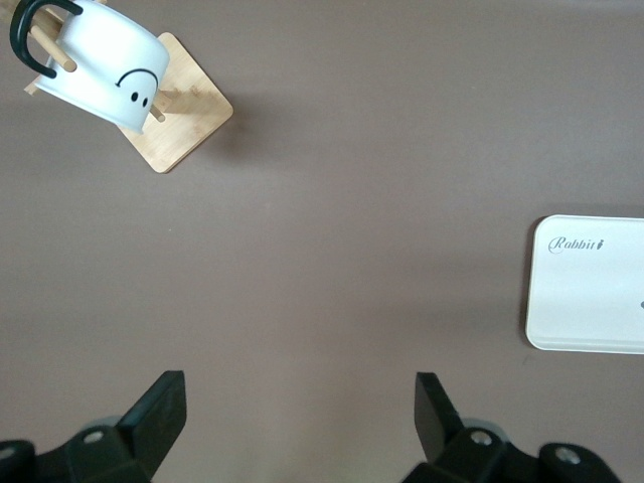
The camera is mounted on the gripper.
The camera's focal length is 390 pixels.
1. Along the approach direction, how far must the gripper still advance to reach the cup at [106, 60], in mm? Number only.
188
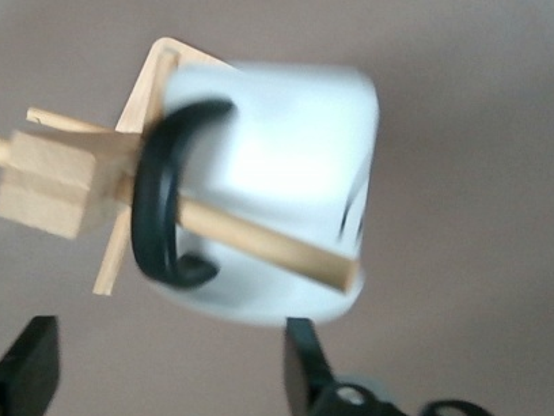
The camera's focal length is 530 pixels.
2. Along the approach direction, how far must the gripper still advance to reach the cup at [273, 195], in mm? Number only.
23
